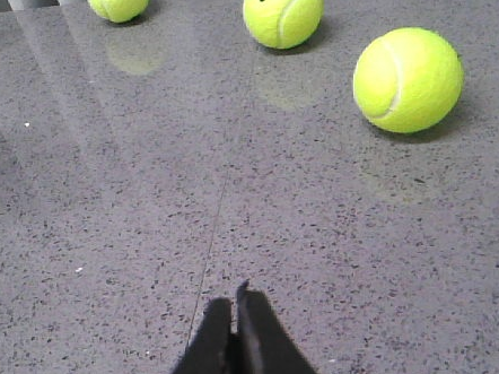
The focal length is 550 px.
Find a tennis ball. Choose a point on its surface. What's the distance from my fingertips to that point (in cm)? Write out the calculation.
Where the fingertips would meet: at (242, 337), depth ~ 11.7 cm
Tennis ball: at (408, 78), depth ~ 33.4 cm
Forward = object depth - fingertip depth = 33.4 - 11.7 = 21.7 cm
Right of the fingertips ~ 10.5 cm
Down from the fingertips ~ -9.5 cm
Total distance = sqrt(forward**2 + right**2 + down**2) = sqrt(21.7**2 + 10.5**2 + (-9.5)**2) = 25.9 cm
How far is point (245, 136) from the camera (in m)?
0.41
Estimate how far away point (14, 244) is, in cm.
36.1
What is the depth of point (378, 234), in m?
0.31
